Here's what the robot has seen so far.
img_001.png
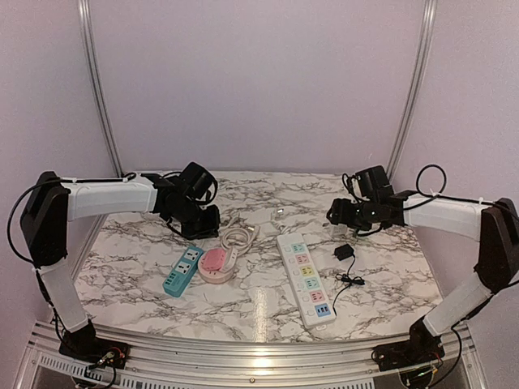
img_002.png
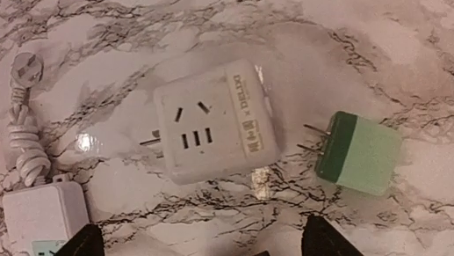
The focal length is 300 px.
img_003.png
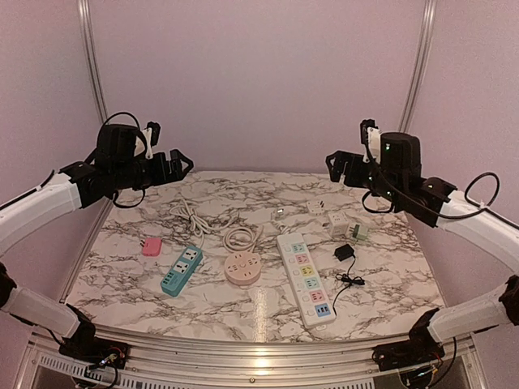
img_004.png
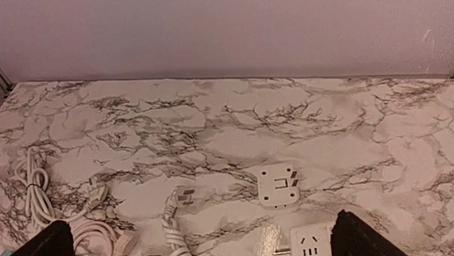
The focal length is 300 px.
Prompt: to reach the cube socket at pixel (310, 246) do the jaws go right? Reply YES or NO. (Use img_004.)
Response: YES

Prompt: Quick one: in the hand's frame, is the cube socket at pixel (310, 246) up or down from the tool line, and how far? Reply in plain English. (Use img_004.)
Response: Around 7.7 in down, I think.

